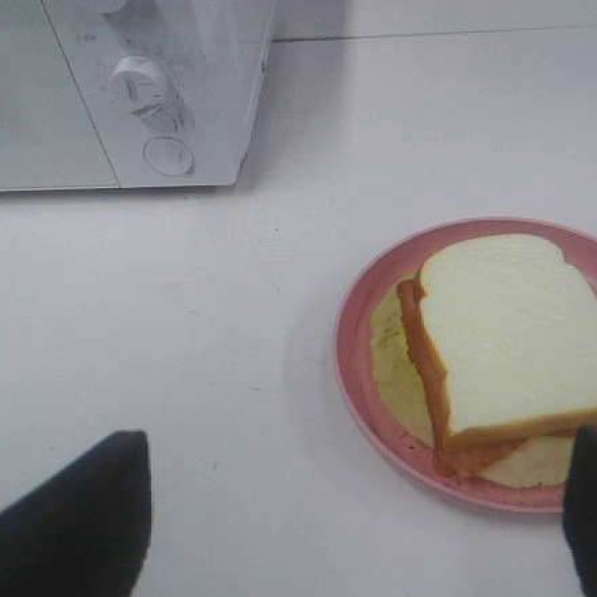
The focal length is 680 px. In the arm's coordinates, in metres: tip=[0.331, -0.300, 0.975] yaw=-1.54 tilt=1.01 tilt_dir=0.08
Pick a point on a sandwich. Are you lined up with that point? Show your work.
Sandwich: pixel (521, 334)
Going straight down, the gripper lands: below the picture
Gap right in the picture: about 0.082 m
Gap up in the picture: about 0.164 m
Picture right, in the arm's axes = (cos(yaw), sin(yaw)) = (cos(-1.54), sin(-1.54)) = (0.031, -1.000)
Picture up, in the arm's axes = (-sin(yaw), cos(yaw)) = (1.000, 0.031)
Move = gap right * picture right + gap up * picture up = 0.082 * (0.031, -1.000) + 0.164 * (1.000, 0.031) = (0.167, -0.077) m
Goal = tip + move = (0.331, -0.300) + (0.167, -0.077) = (0.498, -0.377) m
Distance to move = sqrt(0.167^2 + (-0.077)^2) = 0.184 m
Lined up (within 0.02 m)? 0.184 >= 0.02, so no
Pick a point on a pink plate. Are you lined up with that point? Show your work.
Pink plate: pixel (356, 342)
Going straight down, the gripper lands: below the picture
Gap right in the picture: about -0.011 m
Gap up in the picture: about 0.185 m
Picture right, in the arm's axes = (cos(yaw), sin(yaw)) = (cos(-1.54), sin(-1.54)) = (0.031, -1.000)
Picture up, in the arm's axes = (-sin(yaw), cos(yaw)) = (1.000, 0.031)
Move = gap right * picture right + gap up * picture up = -0.011 * (0.031, -1.000) + 0.185 * (1.000, 0.031) = (0.185, 0.017) m
Goal = tip + move = (0.331, -0.300) + (0.185, 0.017) = (0.516, -0.283) m
Distance to move = sqrt(0.185^2 + 0.017^2) = 0.186 m
Lined up (within 0.02 m)? 0.186 >= 0.02, so no
